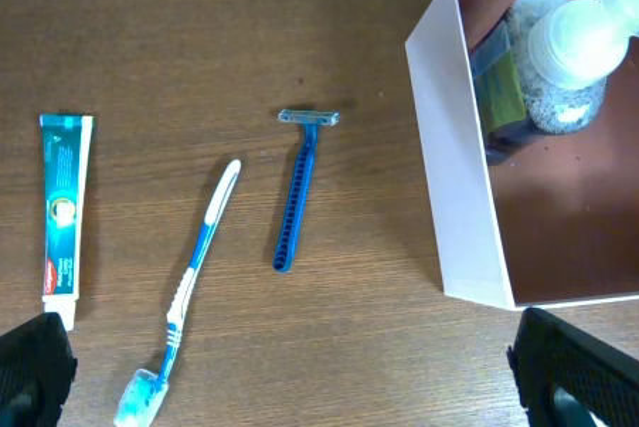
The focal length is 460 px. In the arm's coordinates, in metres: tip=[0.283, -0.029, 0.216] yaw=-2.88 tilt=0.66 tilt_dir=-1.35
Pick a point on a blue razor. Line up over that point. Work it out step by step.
Blue razor: at (312, 119)
Spot straight below the gripper: (282, 287)
Error right in the picture ~ 0.019 m
Error up in the picture ~ 0.117 m
Picture right, in the arm's axes = (cos(yaw), sin(yaw)) = (cos(-2.88), sin(-2.88)) = (-0.966, -0.259)
Picture up, in the arm's axes = (-sin(yaw), cos(yaw)) = (0.259, -0.966)
Move = error right * picture right + error up * picture up = 0.019 * (-0.966, -0.259) + 0.117 * (0.259, -0.966) = (0.012, -0.118) m
New position = tip + move = (0.283, -0.029) + (0.012, -0.118) = (0.295, -0.147) m
Length of the move = sqrt(0.012**2 + (-0.118)**2) = 0.119 m
Lined up before moving (within 0.02 m)? 0.119 >= 0.02, so no
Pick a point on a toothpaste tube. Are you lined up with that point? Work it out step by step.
Toothpaste tube: at (65, 128)
Spot straight below the gripper: (282, 287)
Error right in the picture ~ -0.153 m
Error up in the picture ~ 0.106 m
Picture right, in the arm's axes = (cos(yaw), sin(yaw)) = (cos(-2.88), sin(-2.88)) = (-0.966, -0.259)
Picture up, in the arm's axes = (-sin(yaw), cos(yaw)) = (0.259, -0.966)
Move = error right * picture right + error up * picture up = -0.153 * (-0.966, -0.259) + 0.106 * (0.259, -0.966) = (0.175, -0.063) m
New position = tip + move = (0.283, -0.029) + (0.175, -0.063) = (0.458, -0.092) m
Length of the move = sqrt(0.175**2 + (-0.063)**2) = 0.186 m
Lined up (within 0.02 m)? 0.186 >= 0.02, so no
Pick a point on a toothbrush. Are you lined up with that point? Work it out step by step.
Toothbrush: at (148, 386)
Spot straight below the gripper: (282, 287)
Error right in the picture ~ -0.084 m
Error up in the picture ~ -0.061 m
Picture right, in the arm's axes = (cos(yaw), sin(yaw)) = (cos(-2.88), sin(-2.88)) = (-0.966, -0.259)
Picture up, in the arm's axes = (-sin(yaw), cos(yaw)) = (0.259, -0.966)
Move = error right * picture right + error up * picture up = -0.084 * (-0.966, -0.259) + (-0.061) * (0.259, -0.966) = (0.065, 0.081) m
New position = tip + move = (0.283, -0.029) + (0.065, 0.081) = (0.348, 0.052) m
Length of the move = sqrt(0.065**2 + 0.081**2) = 0.104 m
Lined up (within 0.02 m)? 0.104 >= 0.02, so no
